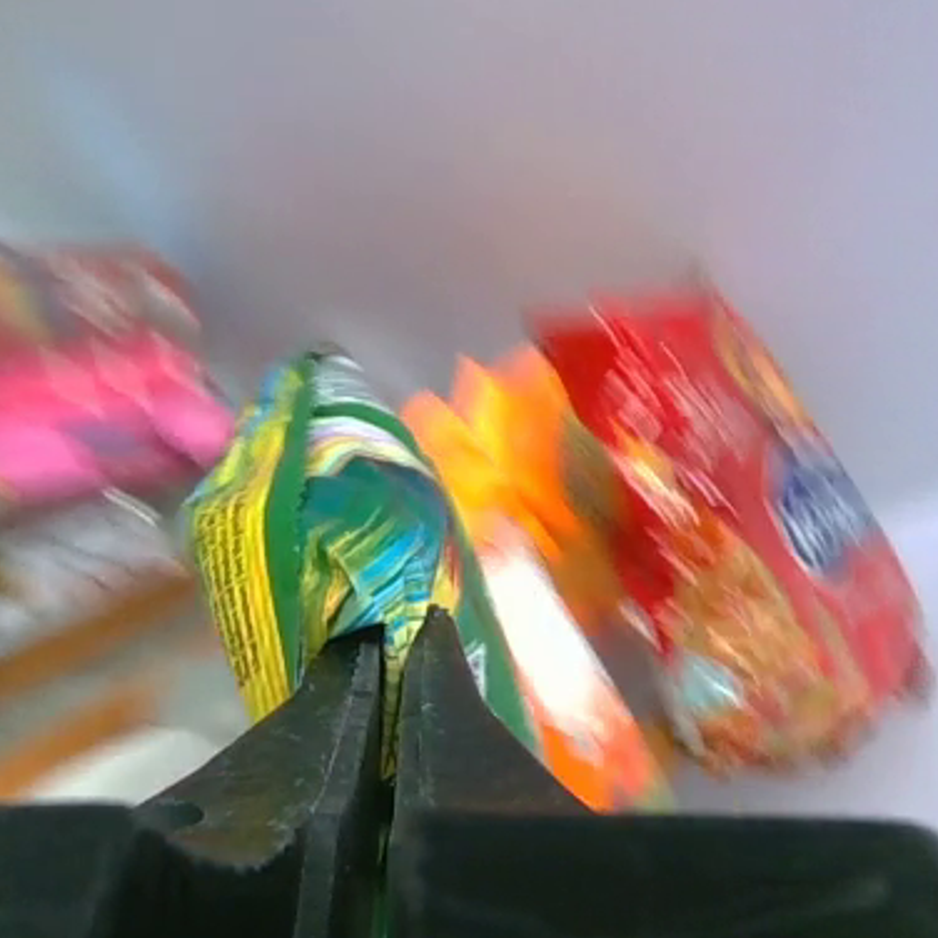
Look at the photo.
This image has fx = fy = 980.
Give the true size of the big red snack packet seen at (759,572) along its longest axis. 8.7 inches
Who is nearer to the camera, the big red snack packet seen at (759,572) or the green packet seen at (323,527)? the green packet
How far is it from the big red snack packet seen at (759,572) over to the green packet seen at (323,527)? 11.8 inches
